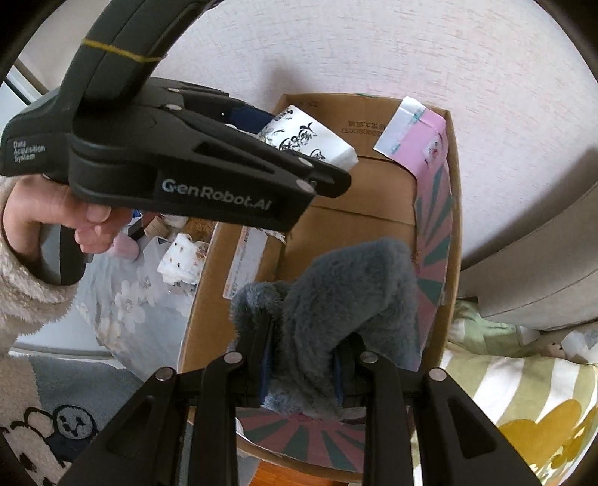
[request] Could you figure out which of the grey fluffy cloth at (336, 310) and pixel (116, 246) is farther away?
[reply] pixel (116, 246)
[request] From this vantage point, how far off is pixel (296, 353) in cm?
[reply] approx. 9 centimetres
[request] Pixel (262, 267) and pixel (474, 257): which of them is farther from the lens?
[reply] pixel (474, 257)
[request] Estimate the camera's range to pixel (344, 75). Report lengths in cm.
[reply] approx. 16 centimetres
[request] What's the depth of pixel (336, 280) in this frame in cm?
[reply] approx. 9 centimetres
